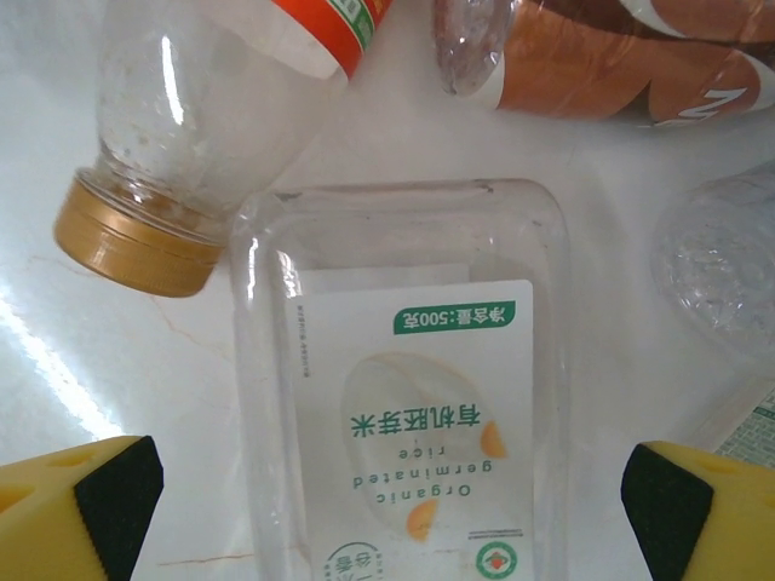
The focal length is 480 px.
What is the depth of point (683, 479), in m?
0.076
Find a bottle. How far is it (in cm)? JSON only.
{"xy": [219, 90], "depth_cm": 11.3}
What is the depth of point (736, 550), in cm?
6.5
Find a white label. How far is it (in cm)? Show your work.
Location: (413, 378)
Edge pixels: (297, 432), (531, 430)
Size in pixels = sqrt((531 - 297)**2 + (432 - 430)**2) = 234 px
Physical size ~ 6.0 cm
Distance from the camera = focal length * physical size / size in pixels = 480 * 6.0 / 234 = 12.3 cm
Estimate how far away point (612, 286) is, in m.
0.178
